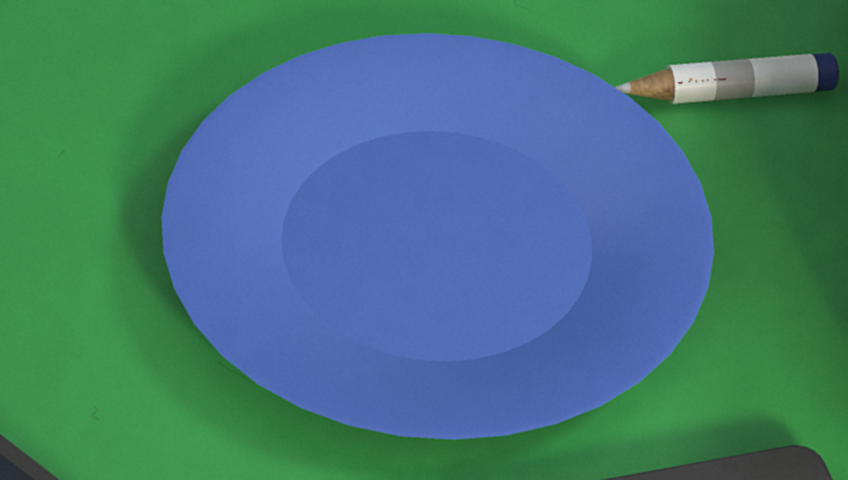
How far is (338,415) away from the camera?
27.52 inches

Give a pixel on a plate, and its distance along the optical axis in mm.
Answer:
(437,236), 778 mm

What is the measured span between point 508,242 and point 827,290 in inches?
5.01

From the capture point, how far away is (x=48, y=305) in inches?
29.51

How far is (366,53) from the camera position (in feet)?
2.725

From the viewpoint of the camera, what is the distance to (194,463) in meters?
0.703

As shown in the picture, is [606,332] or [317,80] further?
[317,80]

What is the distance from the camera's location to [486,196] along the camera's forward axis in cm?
79.4

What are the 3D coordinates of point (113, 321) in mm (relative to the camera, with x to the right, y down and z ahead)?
(-118, 31, 746)

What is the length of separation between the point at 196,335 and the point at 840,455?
24.4 centimetres

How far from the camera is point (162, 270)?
30.09 inches

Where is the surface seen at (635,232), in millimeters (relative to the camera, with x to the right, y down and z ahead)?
(84, -3, 776)

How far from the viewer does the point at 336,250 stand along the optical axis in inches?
30.32

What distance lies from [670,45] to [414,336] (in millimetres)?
208

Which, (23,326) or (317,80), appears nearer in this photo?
(23,326)

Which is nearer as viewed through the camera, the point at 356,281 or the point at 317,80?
the point at 356,281

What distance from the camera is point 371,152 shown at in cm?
80.8

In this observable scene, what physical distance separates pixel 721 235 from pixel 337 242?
6.11 inches
